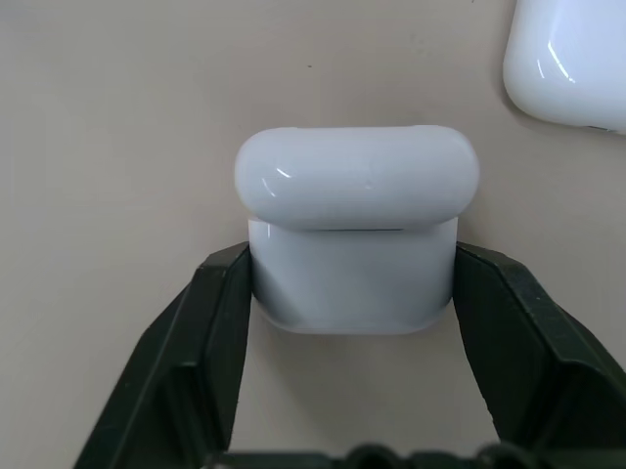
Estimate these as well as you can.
camera range to the white case: 3.3 inches.
the white case aperture needed: 1.8 inches.
